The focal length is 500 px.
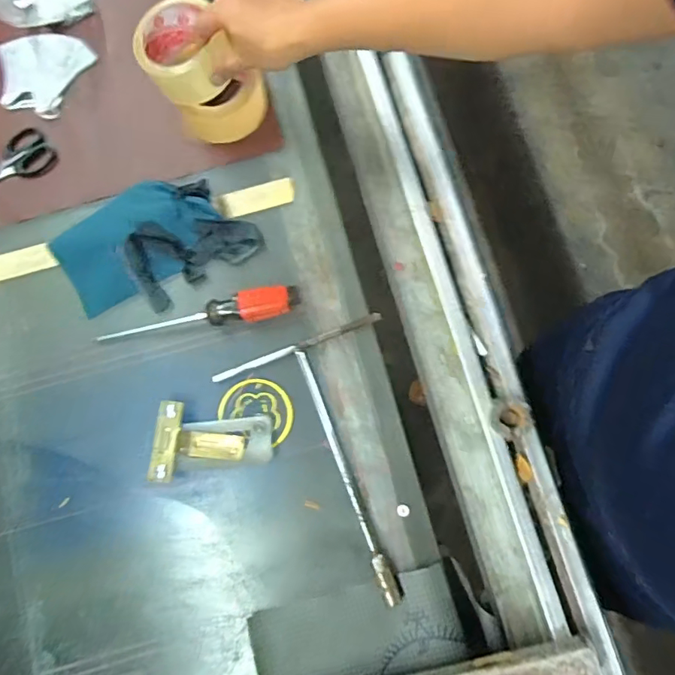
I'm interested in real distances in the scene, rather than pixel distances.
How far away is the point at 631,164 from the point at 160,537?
1546mm

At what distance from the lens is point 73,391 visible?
1.850ft

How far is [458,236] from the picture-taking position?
57.4 centimetres

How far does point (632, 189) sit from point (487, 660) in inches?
55.11

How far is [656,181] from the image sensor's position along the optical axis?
1.427m

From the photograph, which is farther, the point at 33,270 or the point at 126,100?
the point at 126,100

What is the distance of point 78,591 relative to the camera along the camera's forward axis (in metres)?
0.516

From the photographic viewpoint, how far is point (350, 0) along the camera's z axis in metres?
0.397

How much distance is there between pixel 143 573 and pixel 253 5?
1.850 ft

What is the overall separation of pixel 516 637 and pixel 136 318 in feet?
1.760

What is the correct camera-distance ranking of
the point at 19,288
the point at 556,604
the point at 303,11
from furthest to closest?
the point at 19,288, the point at 556,604, the point at 303,11

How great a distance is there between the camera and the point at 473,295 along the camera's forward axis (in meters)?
0.563

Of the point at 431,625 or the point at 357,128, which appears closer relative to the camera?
the point at 431,625

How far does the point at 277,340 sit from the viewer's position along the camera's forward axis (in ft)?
1.871

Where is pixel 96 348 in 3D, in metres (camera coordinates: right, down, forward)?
(-0.274, 0.012, 0.572)

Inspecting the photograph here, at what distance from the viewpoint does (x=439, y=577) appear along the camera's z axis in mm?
522

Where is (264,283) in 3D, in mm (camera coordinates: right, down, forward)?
(-86, -64, 588)

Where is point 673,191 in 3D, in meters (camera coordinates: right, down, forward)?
(0.954, -0.416, 1.418)

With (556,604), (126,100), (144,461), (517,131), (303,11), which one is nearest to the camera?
(303,11)

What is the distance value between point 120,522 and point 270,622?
0.187 meters

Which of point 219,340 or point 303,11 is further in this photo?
point 219,340

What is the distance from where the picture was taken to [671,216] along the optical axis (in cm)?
142.0

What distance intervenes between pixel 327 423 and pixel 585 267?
3.815 feet
